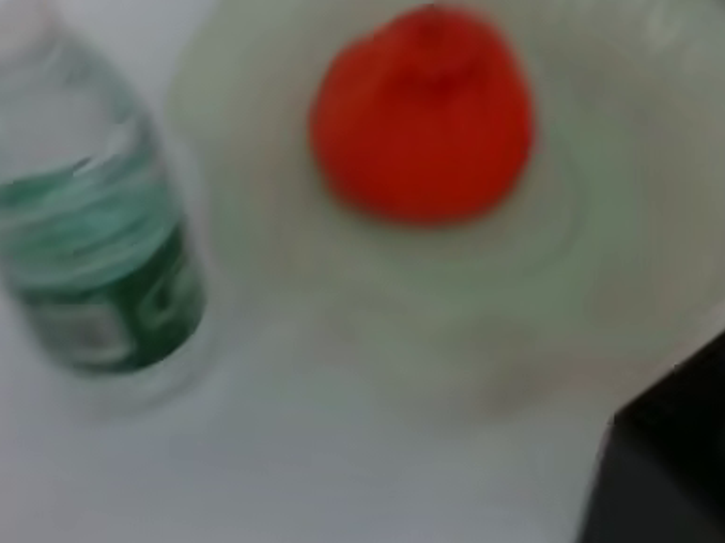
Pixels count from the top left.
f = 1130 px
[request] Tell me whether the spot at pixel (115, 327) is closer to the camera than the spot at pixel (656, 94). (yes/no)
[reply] yes
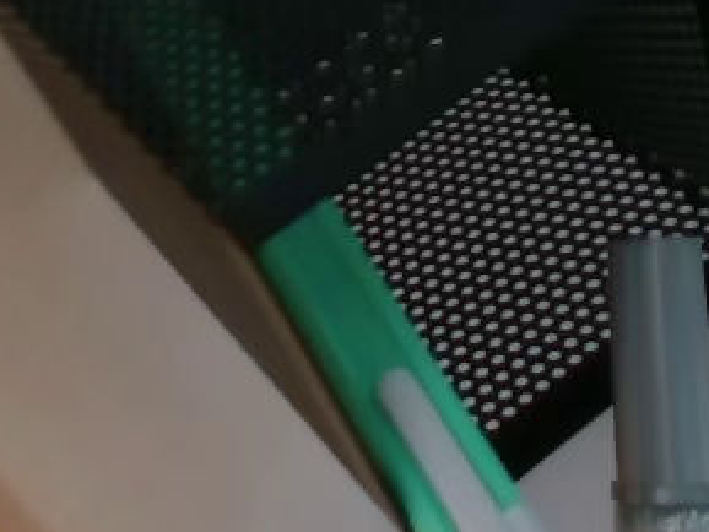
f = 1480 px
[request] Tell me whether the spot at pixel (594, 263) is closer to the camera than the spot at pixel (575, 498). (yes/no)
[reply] yes
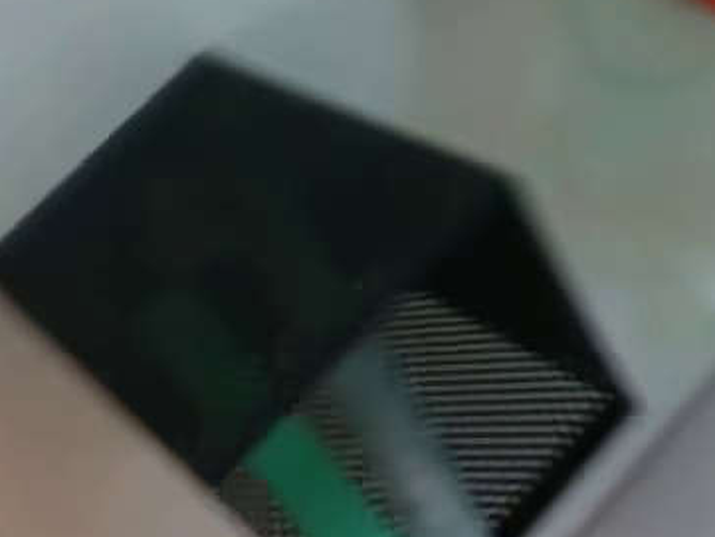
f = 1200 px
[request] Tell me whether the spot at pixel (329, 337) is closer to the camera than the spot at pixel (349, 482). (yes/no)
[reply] yes
